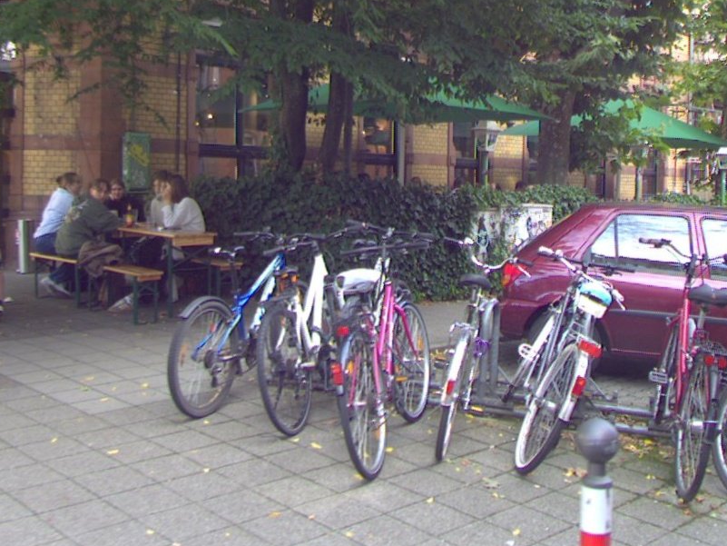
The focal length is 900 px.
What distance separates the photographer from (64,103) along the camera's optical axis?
11.9m

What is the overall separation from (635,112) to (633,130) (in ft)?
5.02

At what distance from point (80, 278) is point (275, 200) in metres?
2.16

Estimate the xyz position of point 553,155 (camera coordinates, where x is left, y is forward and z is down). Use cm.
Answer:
(-301, 1426, -179)

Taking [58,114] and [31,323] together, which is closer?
[31,323]

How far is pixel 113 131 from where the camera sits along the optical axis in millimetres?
11923

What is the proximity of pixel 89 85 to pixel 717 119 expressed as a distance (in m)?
13.8

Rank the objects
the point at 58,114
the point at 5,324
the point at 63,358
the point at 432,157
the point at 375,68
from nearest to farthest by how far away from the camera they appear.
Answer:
1. the point at 63,358
2. the point at 375,68
3. the point at 5,324
4. the point at 58,114
5. the point at 432,157

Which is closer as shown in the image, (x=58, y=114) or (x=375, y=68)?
(x=375, y=68)

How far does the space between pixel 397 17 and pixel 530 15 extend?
1745 mm

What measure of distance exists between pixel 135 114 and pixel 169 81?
71 cm

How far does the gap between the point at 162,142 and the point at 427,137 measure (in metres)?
5.59

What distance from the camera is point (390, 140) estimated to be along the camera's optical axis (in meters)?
16.3

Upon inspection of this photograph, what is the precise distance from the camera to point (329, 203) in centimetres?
971

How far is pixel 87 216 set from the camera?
9.05 meters

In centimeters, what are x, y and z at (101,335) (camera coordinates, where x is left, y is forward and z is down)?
(218, 747, 49)

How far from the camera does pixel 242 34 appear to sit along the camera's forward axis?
7.33 metres

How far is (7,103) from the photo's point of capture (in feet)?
39.7

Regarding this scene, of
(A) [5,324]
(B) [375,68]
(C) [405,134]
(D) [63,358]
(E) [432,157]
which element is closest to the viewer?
(D) [63,358]

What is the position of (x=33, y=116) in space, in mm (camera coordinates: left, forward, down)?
(4473, 12015, -2038)

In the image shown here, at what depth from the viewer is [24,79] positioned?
10.5 m

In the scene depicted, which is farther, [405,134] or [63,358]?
[405,134]

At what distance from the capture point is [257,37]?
24.2 ft
